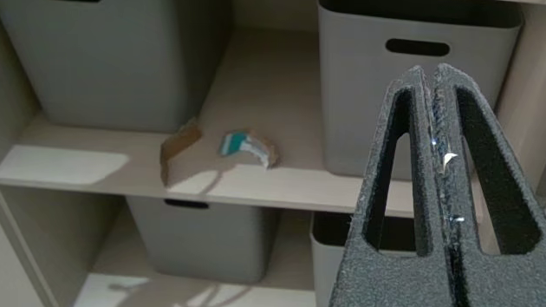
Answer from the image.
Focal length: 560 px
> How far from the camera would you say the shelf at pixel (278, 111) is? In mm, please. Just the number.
944
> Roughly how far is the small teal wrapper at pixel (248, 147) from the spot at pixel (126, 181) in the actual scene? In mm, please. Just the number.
177
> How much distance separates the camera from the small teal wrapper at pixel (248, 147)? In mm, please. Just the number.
884
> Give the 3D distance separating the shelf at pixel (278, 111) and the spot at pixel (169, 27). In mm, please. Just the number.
241
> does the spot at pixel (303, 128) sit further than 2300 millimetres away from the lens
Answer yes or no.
no
